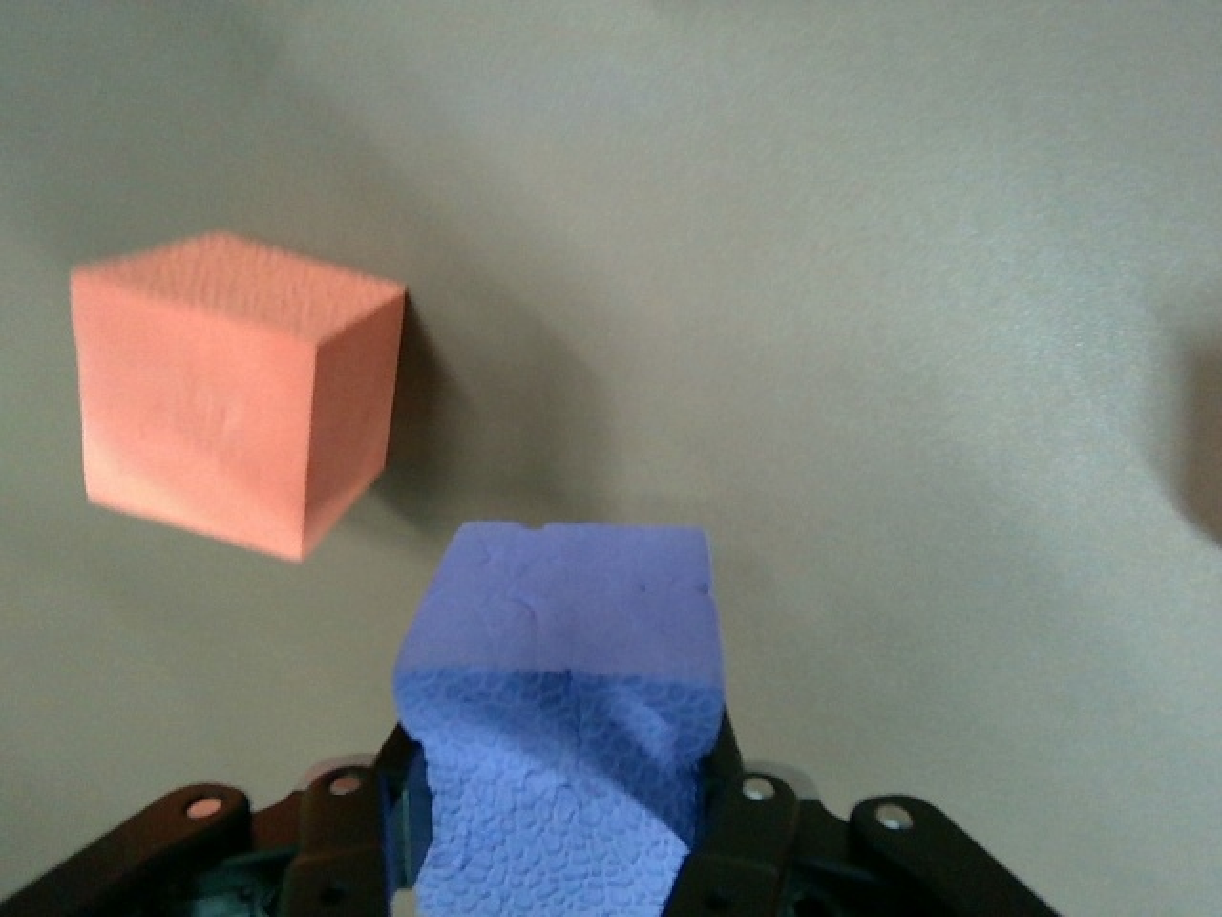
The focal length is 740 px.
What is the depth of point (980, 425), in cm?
21.9
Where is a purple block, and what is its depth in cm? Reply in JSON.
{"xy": [558, 725], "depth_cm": 12.3}
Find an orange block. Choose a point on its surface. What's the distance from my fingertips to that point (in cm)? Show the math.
Where the fingertips would meet: at (570, 746), depth ~ 16.4 cm
Orange block: at (230, 394), depth ~ 17.7 cm
Ahead = object depth - fingertip depth = 17.7 - 16.4 = 1.3 cm
Right of the fingertips ~ -8.3 cm
Down from the fingertips ~ -8.0 cm
Straight-line distance = sqrt(ahead**2 + right**2 + down**2) = sqrt(1.3**2 + (-8.3)**2 + (-8.0)**2) = 11.6 cm
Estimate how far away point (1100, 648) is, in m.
0.247
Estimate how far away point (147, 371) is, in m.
0.177
